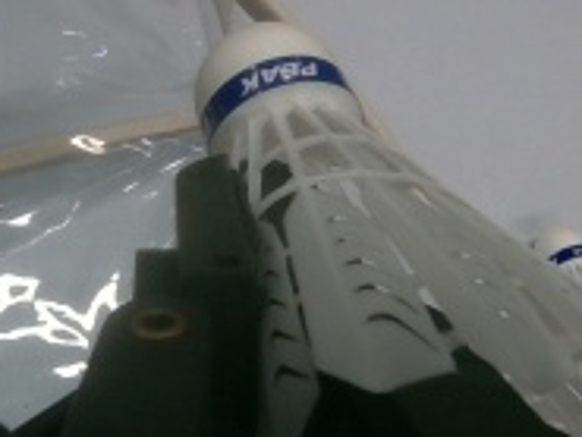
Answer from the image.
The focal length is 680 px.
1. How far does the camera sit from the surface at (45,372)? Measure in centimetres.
29.5 centimetres
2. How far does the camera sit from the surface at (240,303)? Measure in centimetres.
8.0 centimetres
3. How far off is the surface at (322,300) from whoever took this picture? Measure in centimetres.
7.9 centimetres
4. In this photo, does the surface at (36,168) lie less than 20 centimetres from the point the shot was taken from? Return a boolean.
false
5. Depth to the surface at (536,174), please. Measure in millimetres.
414 millimetres
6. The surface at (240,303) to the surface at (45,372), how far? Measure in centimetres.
24.6 centimetres
